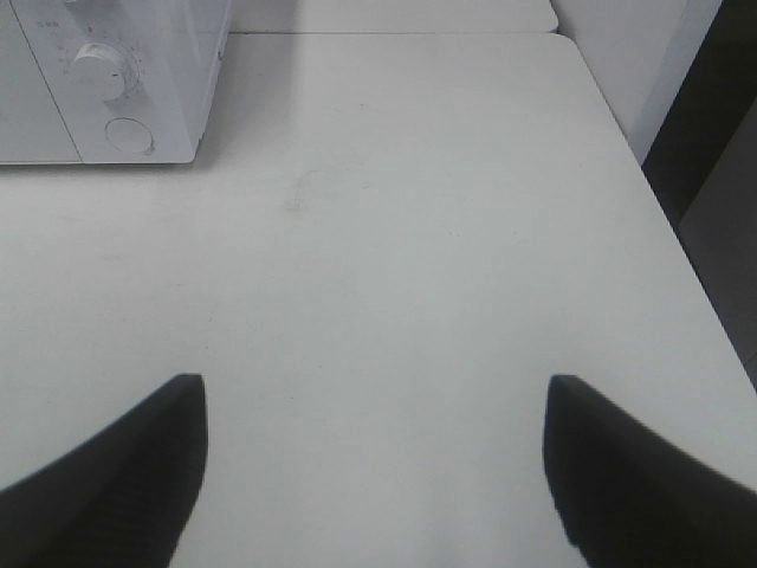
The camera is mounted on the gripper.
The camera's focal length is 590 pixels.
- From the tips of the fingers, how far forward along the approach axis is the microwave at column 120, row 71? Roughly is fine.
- approx. 0.34 metres
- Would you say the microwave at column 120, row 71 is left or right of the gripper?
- left
